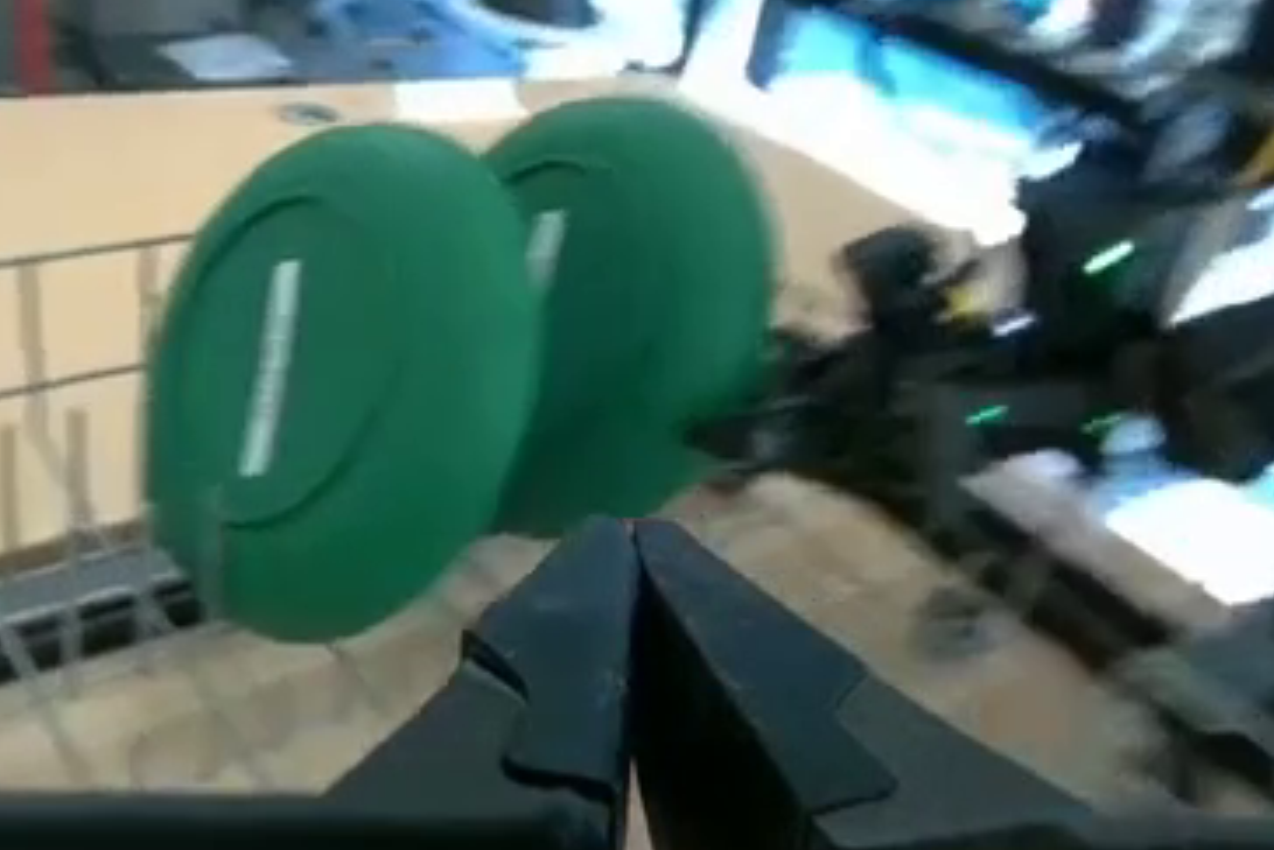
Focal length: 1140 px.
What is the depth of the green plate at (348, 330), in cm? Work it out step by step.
True span: about 22.9 cm
Opposite edges: (264, 635), (415, 132)
Apparent span = sqrt((415 - 264)^2 + (635 - 132)^2) = 525 px
Depth = focal length * true span / apparent span = 1140 * 22.9 / 525 = 49.7 cm
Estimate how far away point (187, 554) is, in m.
0.512
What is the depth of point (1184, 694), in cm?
63.2
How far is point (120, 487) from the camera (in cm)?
66.8
